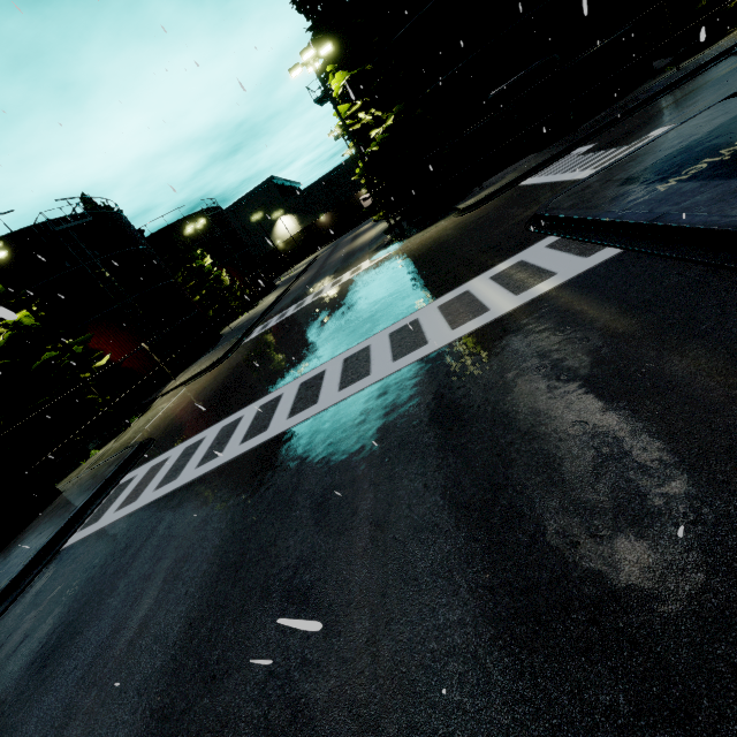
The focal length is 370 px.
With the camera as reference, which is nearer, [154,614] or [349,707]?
[349,707]

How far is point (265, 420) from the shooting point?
9203mm

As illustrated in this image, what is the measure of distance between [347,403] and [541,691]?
5.50 metres

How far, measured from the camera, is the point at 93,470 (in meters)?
14.3

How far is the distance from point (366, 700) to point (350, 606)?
80 cm

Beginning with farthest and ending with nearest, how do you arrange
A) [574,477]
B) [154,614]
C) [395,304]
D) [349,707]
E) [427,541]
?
[395,304] → [154,614] → [427,541] → [574,477] → [349,707]

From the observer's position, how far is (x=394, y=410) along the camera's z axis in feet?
20.3

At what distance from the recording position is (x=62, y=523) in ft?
34.1

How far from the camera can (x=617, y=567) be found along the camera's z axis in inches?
104

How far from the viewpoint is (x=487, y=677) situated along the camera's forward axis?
8.32ft

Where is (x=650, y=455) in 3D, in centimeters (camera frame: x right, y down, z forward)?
(245, 76, 320)

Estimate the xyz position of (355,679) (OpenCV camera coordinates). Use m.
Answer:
(-0.11, 2.53, 2.99)

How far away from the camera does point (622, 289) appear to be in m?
5.50

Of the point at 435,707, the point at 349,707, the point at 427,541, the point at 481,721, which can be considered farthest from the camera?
the point at 427,541

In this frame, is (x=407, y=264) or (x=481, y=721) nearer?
(x=481, y=721)

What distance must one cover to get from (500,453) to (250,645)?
11.0 feet

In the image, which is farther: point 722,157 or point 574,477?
point 722,157

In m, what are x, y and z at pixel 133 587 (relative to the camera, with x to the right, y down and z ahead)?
(-3.86, 3.60, 6.04)

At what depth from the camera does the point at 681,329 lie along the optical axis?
420 cm

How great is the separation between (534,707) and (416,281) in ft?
37.4

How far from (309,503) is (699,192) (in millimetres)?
8034

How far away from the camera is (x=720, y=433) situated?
3033mm

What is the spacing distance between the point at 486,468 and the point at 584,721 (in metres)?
2.17
